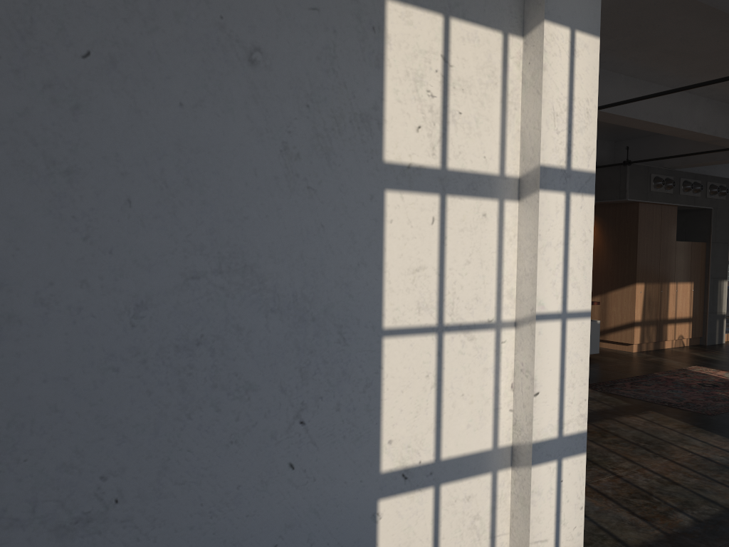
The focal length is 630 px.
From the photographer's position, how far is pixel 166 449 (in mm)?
2202

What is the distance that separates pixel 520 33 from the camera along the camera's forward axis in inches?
120

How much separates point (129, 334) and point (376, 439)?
3.65 ft

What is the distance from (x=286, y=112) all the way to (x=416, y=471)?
163cm

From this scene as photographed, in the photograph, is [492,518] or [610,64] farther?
[610,64]

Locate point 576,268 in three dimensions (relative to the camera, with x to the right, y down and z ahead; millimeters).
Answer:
(925, -96, 3155)

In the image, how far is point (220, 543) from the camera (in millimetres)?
2330

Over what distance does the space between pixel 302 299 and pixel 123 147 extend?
834 mm

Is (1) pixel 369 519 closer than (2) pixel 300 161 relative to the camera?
No

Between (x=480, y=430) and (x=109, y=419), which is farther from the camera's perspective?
(x=480, y=430)

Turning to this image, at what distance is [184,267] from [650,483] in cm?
402

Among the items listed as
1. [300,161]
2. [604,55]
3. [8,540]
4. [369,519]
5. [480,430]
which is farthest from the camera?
[604,55]

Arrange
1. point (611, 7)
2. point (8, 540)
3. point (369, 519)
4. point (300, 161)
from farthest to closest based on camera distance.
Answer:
point (611, 7)
point (369, 519)
point (300, 161)
point (8, 540)

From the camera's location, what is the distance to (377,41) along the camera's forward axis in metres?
2.60

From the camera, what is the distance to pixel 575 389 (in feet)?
10.5

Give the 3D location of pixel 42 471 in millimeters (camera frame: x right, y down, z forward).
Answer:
(-1101, 580, 1991)

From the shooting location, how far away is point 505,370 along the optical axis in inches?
122

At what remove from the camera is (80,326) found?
6.66 ft

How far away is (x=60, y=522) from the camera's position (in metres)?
2.03

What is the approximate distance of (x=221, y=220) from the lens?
2270 millimetres

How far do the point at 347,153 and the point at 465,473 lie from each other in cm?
158

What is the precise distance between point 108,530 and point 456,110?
2165mm

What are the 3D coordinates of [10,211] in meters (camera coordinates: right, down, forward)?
(-1.15, -0.23, 1.91)
